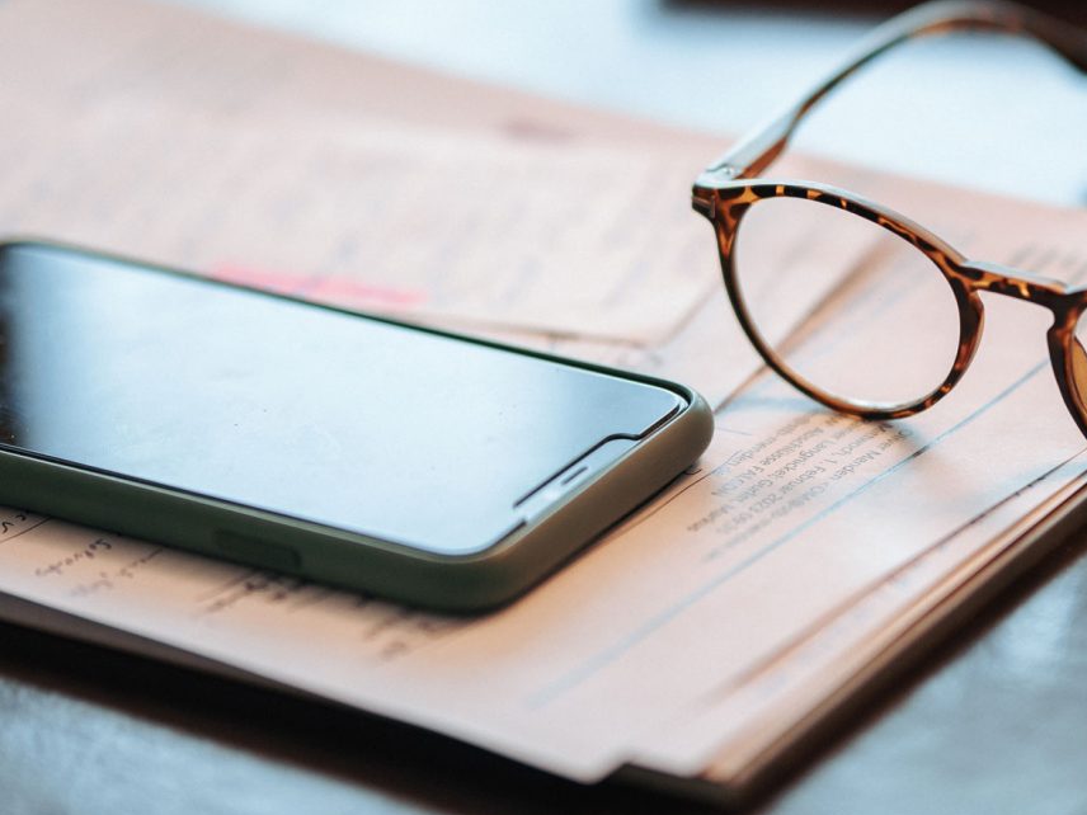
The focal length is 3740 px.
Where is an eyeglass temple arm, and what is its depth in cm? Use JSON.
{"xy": [894, 37], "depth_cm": 78.0}
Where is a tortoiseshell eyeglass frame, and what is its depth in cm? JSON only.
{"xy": [1069, 304], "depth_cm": 65.3}
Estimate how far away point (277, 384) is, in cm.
66.6
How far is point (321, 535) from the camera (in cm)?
62.2
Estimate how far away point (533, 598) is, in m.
0.622
